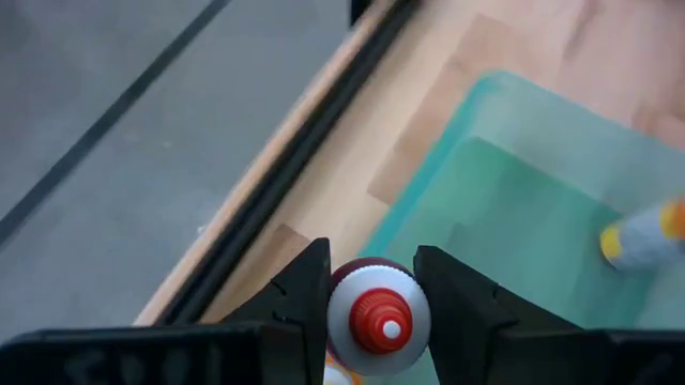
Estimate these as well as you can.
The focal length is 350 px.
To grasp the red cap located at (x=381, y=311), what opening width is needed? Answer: That'd be about 1.5cm.
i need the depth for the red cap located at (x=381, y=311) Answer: Around 7.9cm.
